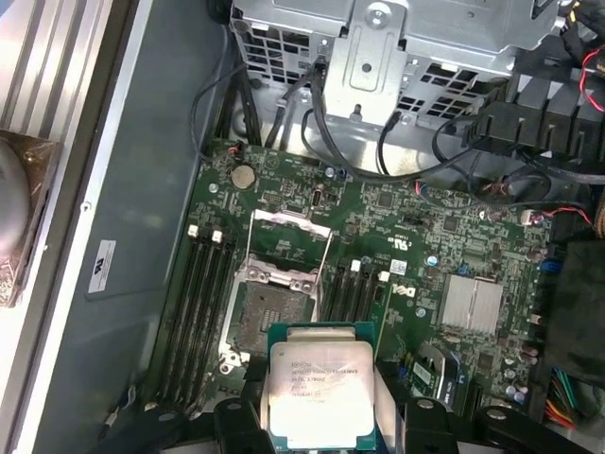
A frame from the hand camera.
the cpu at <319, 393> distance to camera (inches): 6.0
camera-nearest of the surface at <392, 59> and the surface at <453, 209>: surface at <392, 59>
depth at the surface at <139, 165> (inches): 8.9
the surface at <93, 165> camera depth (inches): 6.9
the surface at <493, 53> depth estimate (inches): 9.6
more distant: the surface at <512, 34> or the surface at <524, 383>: surface at <524, 383>
